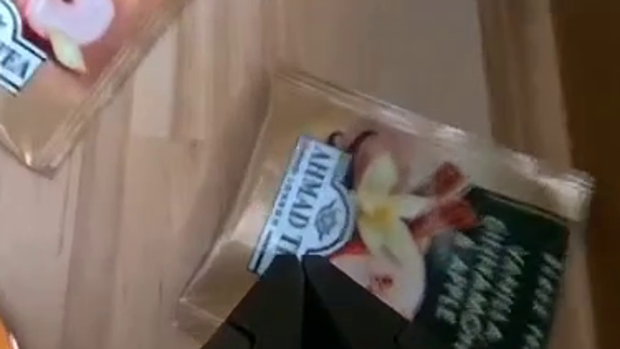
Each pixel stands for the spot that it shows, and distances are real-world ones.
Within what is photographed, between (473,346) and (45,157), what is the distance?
10.2 centimetres

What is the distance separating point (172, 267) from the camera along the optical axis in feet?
0.373

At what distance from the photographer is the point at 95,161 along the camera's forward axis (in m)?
0.117

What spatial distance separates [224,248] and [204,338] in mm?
19

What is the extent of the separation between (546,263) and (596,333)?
19mm

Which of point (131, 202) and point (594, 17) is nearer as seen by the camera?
point (131, 202)

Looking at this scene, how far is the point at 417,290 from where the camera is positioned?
0.118 metres

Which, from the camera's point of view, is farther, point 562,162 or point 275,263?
point 562,162

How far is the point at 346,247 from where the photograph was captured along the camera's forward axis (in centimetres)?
11.7

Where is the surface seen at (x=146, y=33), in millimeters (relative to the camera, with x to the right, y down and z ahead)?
(-41, -35, 129)

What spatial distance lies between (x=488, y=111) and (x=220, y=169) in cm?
6.9

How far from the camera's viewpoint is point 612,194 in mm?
126

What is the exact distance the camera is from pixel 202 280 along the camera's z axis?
0.113m

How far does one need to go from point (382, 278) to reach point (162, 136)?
59mm

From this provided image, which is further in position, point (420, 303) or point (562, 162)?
point (562, 162)

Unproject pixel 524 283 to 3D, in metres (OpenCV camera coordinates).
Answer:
(0.047, 0.024, 0.124)

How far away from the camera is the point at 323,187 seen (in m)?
0.121

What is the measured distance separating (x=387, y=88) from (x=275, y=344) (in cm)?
8.5

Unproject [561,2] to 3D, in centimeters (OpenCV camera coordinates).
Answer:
(6.6, -4.6, 15.0)

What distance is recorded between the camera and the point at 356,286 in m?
0.088

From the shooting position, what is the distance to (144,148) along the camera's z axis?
120 millimetres
